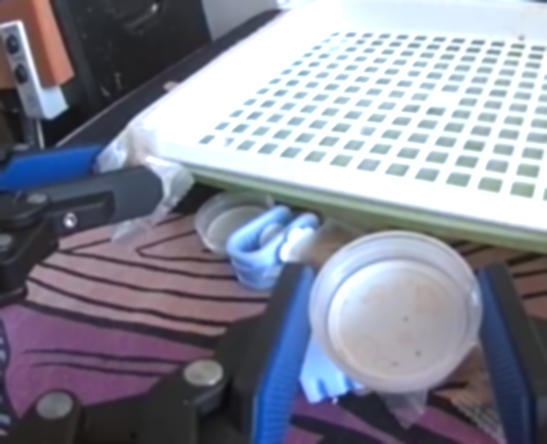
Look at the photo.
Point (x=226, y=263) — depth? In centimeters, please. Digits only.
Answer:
24.4
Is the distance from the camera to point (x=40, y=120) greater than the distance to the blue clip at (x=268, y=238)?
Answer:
yes
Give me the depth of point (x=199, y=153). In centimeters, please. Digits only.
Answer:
25.2
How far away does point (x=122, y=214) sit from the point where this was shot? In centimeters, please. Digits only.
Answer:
18.0
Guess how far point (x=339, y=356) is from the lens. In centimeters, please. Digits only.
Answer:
12.1
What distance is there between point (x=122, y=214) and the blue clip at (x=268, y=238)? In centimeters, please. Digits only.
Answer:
7.1
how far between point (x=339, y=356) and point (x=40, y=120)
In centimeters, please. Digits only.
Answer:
53.0
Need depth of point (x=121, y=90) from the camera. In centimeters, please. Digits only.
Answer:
52.0
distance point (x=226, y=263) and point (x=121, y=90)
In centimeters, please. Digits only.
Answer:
34.7
